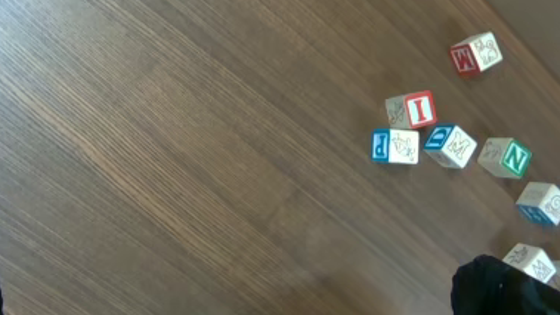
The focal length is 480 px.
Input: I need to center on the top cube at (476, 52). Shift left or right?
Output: Right.
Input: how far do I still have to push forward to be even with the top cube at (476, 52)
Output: 36.8cm.
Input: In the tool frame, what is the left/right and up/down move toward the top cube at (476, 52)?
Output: 23.1cm to the right and 7.9cm down.
